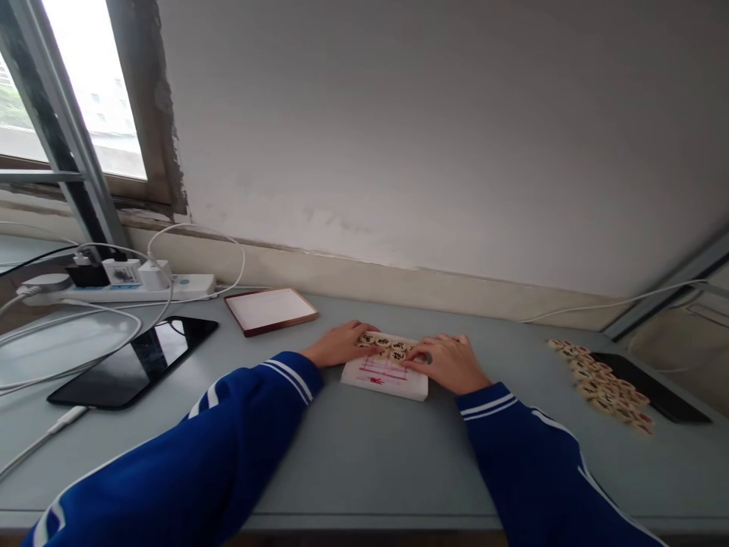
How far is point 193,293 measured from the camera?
0.43 metres

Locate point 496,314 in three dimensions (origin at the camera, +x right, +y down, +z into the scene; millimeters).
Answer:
(322, 132, 569)

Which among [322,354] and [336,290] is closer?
[322,354]

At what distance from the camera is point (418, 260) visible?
49.2 centimetres

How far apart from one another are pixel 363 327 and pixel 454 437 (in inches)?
8.60

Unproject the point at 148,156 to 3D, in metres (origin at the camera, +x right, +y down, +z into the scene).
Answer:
(-0.343, -0.245, 0.397)

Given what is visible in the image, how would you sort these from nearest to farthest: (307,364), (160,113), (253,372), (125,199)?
1. (253,372)
2. (307,364)
3. (160,113)
4. (125,199)

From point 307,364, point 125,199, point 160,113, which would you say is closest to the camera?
point 307,364

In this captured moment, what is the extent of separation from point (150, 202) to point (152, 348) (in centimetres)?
47.8

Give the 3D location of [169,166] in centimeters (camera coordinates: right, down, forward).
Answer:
(-31.5, -23.0, 40.2)

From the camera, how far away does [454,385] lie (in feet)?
0.97

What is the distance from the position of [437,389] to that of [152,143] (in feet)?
2.10

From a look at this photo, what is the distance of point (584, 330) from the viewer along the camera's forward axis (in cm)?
60.3

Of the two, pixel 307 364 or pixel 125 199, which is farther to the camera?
pixel 125 199

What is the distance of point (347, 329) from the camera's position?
1.268 feet

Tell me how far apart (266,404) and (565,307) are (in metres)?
0.67

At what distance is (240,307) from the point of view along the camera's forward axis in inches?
17.02

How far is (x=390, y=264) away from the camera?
496mm

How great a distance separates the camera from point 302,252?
0.48 metres

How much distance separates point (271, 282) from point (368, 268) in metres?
0.21

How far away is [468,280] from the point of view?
522 millimetres

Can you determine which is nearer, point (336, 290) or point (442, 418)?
point (442, 418)

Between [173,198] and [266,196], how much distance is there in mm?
160
